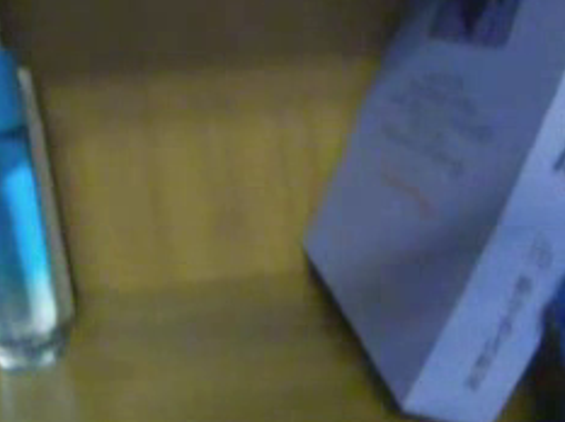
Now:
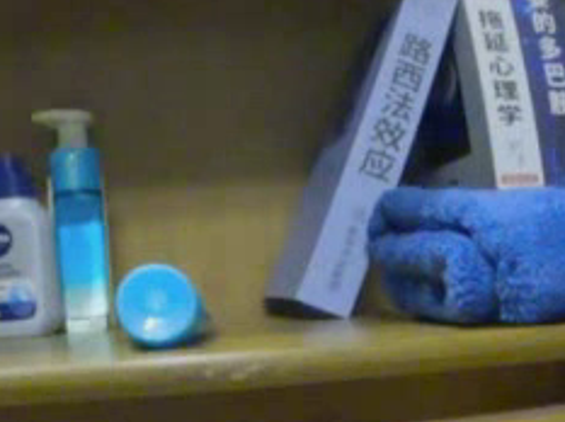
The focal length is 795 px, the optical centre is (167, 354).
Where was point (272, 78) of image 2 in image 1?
out of view
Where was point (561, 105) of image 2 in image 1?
out of view
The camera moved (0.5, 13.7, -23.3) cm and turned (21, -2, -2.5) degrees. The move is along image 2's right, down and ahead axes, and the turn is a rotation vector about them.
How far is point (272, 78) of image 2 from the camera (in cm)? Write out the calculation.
Same point in image 1: out of view, so can't triangulate
Estimated depth ≈ 58.7 cm
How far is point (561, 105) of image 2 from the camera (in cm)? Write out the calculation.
Same point in image 1: out of view, so can't triangulate
Estimated depth ≈ 41.0 cm
